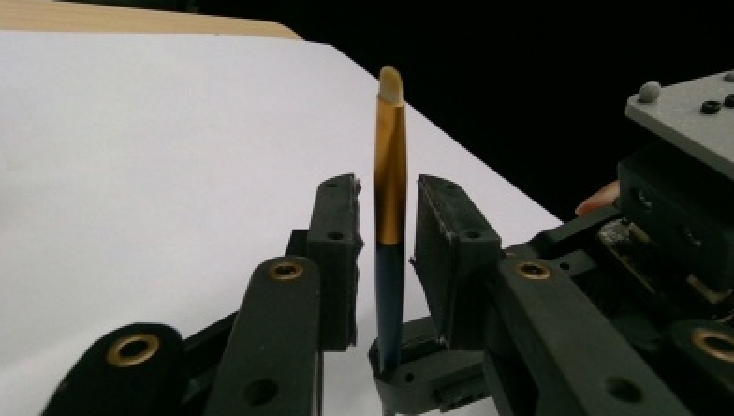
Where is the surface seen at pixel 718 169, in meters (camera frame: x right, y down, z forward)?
(0.091, -0.010, 0.107)

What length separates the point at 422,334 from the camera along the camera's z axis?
0.467ft

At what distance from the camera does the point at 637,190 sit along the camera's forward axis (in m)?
0.133

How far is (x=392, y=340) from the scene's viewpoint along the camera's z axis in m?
0.126

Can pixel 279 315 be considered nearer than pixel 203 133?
Yes

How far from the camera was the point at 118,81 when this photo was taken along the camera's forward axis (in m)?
0.304

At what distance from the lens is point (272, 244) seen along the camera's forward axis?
0.836 feet

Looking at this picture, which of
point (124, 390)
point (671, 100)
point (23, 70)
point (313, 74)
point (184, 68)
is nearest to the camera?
point (124, 390)

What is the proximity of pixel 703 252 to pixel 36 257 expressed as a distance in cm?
26.1

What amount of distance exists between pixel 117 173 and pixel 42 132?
0.163ft

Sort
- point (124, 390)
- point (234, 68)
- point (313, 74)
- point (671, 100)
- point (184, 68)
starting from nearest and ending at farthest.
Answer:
point (124, 390) < point (671, 100) < point (184, 68) < point (234, 68) < point (313, 74)

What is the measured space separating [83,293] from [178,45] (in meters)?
0.280

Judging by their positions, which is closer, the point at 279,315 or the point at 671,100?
the point at 279,315

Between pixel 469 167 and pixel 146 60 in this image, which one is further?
pixel 469 167

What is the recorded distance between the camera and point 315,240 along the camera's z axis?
0.078 meters

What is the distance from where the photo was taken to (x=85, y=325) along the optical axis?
17.3 cm

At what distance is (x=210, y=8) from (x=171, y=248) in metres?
1.308

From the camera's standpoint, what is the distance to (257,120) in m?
0.349

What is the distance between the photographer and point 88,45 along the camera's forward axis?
319 mm

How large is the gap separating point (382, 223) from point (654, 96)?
0.307 ft

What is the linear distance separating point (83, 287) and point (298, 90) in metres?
0.295

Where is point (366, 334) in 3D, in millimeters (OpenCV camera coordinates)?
(-1, 74, 237)

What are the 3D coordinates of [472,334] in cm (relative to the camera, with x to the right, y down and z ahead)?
(2.3, 2.7, 8.7)
